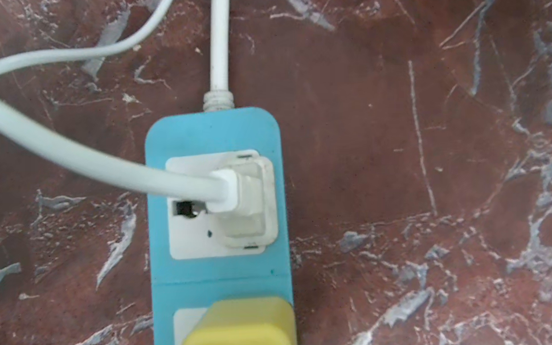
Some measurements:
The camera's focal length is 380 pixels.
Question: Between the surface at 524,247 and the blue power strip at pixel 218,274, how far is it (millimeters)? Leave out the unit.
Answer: 121

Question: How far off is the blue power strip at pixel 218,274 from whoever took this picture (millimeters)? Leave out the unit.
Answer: 129

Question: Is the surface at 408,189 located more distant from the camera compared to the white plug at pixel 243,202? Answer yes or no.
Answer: yes

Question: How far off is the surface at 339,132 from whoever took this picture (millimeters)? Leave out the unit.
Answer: 166

